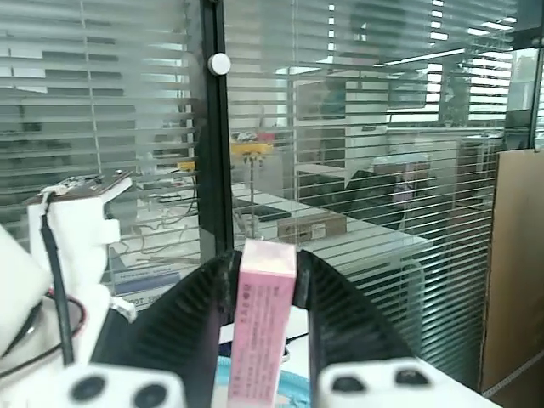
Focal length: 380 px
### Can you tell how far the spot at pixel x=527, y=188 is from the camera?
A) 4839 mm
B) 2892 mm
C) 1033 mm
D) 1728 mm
C

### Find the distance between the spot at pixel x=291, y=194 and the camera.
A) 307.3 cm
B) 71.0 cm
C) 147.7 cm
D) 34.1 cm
B

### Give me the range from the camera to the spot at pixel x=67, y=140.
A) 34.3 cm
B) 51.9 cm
B

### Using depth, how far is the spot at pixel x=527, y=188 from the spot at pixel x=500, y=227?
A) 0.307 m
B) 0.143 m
B

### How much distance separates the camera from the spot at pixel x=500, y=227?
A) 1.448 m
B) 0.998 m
B

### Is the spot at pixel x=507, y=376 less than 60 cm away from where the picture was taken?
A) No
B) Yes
A

